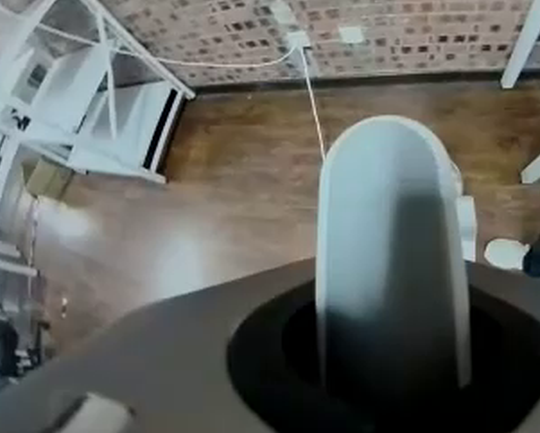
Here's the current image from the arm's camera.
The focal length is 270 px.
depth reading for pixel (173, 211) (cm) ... 162.1
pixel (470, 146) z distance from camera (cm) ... 94.8
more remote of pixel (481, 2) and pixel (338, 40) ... pixel (338, 40)
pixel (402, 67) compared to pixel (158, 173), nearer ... pixel (402, 67)
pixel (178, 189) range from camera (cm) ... 163.3
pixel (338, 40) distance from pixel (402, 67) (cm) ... 34.9
